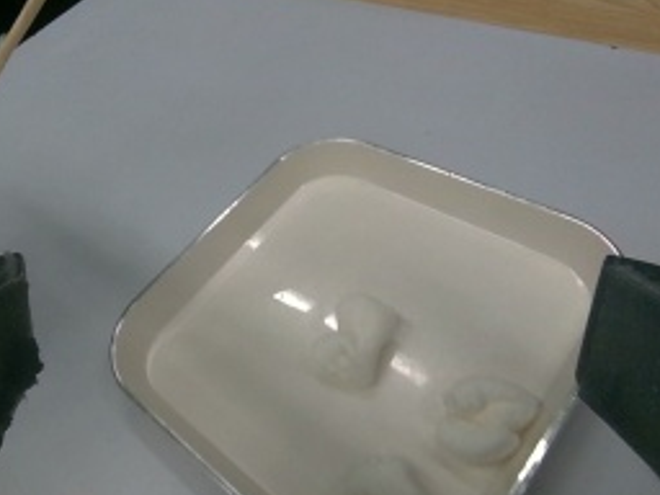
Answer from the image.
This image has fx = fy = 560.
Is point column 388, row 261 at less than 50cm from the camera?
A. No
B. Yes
B

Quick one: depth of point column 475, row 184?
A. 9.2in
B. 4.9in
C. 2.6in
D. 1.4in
A

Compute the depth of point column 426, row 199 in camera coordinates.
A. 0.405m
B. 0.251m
B

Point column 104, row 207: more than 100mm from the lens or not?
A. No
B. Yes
B

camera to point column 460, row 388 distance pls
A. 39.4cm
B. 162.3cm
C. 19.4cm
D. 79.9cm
C

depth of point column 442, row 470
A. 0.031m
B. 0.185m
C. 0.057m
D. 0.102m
B

